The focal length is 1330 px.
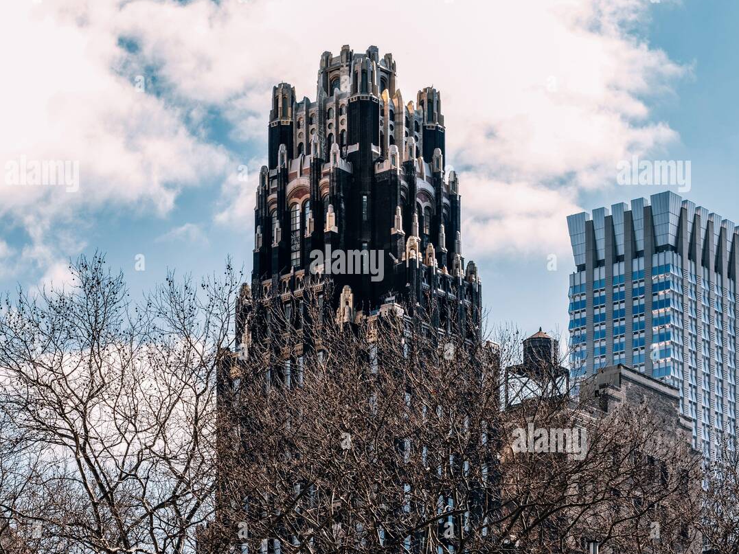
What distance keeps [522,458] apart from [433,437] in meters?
3.46

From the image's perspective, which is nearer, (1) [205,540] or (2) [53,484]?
(1) [205,540]

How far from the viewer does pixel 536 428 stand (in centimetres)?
4222

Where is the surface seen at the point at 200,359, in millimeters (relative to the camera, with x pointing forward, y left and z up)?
(38706, 4904, -2398)

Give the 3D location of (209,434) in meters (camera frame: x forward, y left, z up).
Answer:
(37.87, 4.55, -4.50)

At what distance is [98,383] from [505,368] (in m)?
12.8

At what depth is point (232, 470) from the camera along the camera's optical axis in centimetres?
3899

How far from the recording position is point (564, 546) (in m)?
40.9

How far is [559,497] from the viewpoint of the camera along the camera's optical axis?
38.0m

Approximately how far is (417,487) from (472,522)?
186 cm

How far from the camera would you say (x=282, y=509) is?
3828cm

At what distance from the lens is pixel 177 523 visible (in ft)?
117

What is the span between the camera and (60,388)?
3723 cm

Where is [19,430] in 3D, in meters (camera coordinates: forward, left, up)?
(39.08, 10.31, -4.51)

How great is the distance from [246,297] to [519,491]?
24489mm

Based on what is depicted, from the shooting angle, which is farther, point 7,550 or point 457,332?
point 457,332

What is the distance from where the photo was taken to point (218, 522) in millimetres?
37405

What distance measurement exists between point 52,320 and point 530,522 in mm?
17972

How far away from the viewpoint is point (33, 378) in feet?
123

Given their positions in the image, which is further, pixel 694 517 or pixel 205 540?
pixel 694 517

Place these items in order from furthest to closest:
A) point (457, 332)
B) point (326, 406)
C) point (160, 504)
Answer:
1. point (457, 332)
2. point (326, 406)
3. point (160, 504)

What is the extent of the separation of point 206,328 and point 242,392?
5240 mm

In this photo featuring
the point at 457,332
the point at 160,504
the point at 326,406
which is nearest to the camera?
the point at 160,504
